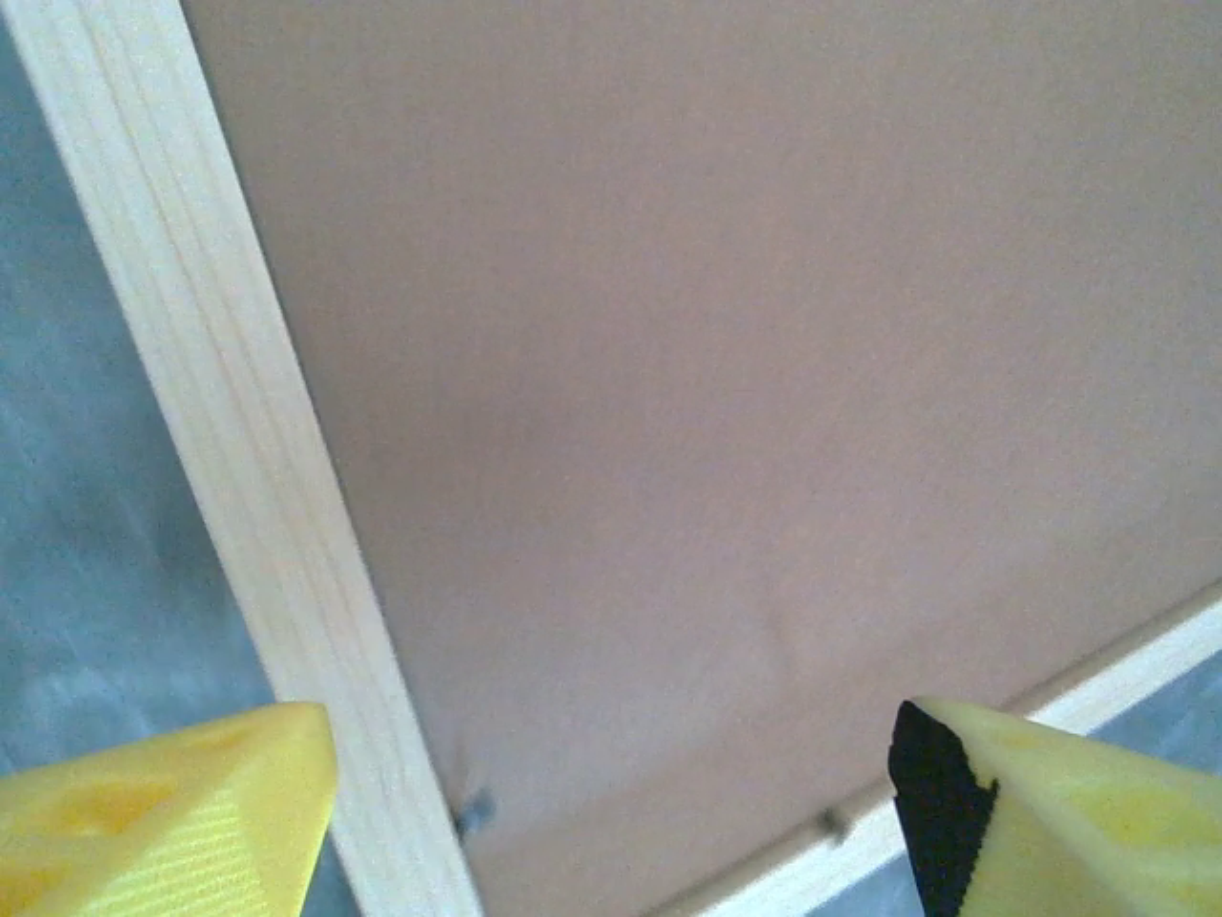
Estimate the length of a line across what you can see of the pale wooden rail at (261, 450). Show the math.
True size ≈ 2.1 cm
Edge pixels: (189, 479), (320, 427)
Apparent size = sqrt((320 - 189)^2 + (479 - 427)^2) = 141 px
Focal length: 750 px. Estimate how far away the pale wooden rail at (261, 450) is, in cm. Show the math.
Distance = focal length * true size / apparent size = 750 * 2.1 / 141 = 11.2 cm
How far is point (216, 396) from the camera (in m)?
0.11
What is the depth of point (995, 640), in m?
0.22
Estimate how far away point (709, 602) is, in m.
0.17
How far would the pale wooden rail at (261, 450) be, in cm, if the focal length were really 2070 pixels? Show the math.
Distance = focal length * true size / apparent size = 2070 * 2.1 / 141 = 30.8 cm
